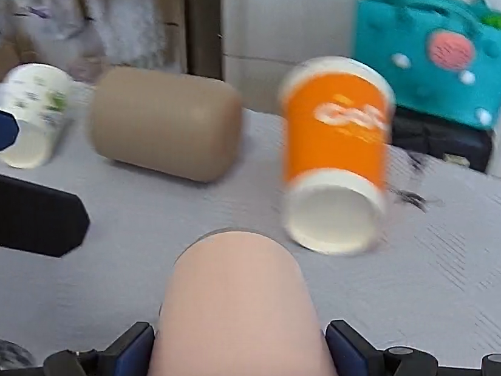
<question>Any idea how far the teal bag at (446, 53) is from the white cup at (37, 92)? Reply in plain English.</question>
<answer>Roughly 63.2 centimeters.</answer>
<question>How distant is the orange cup at (338, 105) from the grey patterned cloth at (456, 281)? Reply in plain English.</question>
<answer>Looks like 13.9 centimeters.</answer>
<question>Do you know how wide the orange cup at (338, 105) is? Reply in plain English.</question>
<answer>Maybe 6.6 centimeters.</answer>
<question>Compare the depth of the grey patterned cloth at (456, 281) and the white cup at (37, 92). Which is farther? Reply in plain English.</question>
<answer>That would be the white cup.</answer>
<question>Of the two, the orange cup at (338, 105) and the teal bag, which is closest to the camera? Reply in plain English.</question>
<answer>I'd say the orange cup.</answer>
